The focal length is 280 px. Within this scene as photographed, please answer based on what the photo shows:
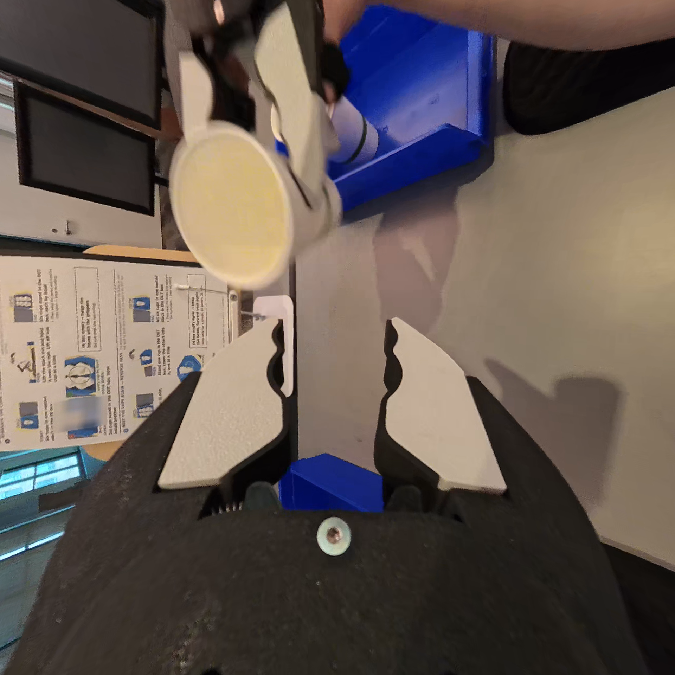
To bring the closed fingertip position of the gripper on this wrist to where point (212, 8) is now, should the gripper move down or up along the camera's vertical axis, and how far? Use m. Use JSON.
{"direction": "up", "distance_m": 0.171}

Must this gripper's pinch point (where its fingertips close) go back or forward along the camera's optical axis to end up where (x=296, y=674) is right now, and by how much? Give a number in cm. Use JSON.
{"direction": "back", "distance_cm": 10.8}

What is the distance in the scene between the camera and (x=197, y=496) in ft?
0.192

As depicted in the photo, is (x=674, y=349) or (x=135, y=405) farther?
(x=135, y=405)

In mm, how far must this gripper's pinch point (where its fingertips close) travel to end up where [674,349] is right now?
303

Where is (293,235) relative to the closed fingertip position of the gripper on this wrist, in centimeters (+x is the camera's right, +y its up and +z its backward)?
(-2.4, 5.1, -1.7)

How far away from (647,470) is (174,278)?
2.063 feet

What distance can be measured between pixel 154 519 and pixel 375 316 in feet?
1.373

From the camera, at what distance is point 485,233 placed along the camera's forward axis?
0.339m

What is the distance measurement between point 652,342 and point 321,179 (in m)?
0.312

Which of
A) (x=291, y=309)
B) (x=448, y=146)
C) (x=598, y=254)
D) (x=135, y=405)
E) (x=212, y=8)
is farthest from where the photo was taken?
(x=291, y=309)

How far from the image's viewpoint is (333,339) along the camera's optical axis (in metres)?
0.525

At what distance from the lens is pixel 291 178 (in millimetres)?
165

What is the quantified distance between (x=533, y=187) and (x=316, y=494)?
1.869ft

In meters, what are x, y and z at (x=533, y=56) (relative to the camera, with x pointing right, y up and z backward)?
(0.196, 0.282, -0.283)

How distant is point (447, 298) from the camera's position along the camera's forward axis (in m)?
0.373

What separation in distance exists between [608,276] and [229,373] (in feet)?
1.134

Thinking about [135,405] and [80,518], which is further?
[135,405]

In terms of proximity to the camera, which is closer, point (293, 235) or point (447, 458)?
point (447, 458)

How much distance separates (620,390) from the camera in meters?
0.264

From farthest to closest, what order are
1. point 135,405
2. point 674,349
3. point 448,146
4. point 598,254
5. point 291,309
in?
point 291,309
point 135,405
point 448,146
point 598,254
point 674,349

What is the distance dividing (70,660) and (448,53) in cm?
54.3

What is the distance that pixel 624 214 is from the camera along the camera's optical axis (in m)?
0.258

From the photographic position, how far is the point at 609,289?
267mm

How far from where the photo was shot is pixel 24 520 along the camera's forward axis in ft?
13.416

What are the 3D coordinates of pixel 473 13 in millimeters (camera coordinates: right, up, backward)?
(101, 240, -210)

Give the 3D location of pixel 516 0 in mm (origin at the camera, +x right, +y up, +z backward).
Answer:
(125, 235, -198)
